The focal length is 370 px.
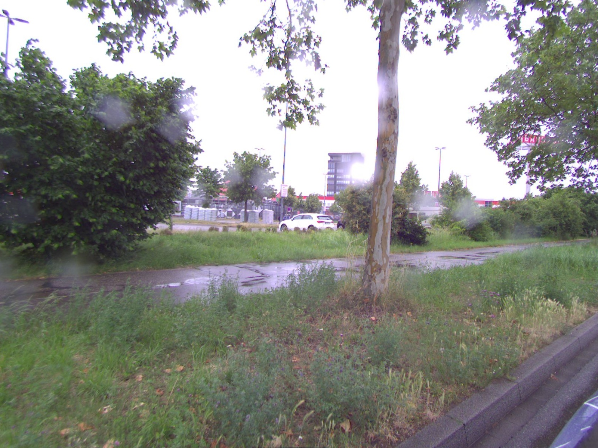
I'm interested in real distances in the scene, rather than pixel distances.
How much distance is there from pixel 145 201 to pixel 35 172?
230 cm

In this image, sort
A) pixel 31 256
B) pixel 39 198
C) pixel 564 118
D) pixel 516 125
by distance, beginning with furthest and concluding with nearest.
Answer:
pixel 516 125, pixel 564 118, pixel 31 256, pixel 39 198

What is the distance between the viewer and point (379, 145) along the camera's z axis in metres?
5.00

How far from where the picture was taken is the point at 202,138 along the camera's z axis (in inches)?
741

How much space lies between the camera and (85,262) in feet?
30.1

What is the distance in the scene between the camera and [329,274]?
22.3 ft

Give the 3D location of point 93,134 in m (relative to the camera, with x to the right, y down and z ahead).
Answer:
(-5.54, -2.31, 9.95)

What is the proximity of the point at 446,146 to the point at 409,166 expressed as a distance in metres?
29.6

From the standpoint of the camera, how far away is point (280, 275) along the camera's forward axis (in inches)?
346

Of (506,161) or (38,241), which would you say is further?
(506,161)

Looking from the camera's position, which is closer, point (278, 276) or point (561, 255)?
point (278, 276)

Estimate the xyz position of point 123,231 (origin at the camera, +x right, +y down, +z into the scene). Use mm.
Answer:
(-4207, 170, 8912)

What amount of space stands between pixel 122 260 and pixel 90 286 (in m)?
2.25

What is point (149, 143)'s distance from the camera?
8.47 metres

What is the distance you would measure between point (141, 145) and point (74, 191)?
5.88 ft

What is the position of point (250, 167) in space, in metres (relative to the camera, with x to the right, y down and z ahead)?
(-4.70, -5.23, 35.87)

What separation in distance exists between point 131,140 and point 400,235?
1366cm

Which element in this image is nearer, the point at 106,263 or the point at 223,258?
the point at 106,263

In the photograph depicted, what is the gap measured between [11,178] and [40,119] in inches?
54.7

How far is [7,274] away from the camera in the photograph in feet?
24.1

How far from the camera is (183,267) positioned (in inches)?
372

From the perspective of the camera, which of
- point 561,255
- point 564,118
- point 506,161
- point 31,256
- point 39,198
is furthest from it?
point 506,161

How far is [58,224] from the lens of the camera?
8.08m
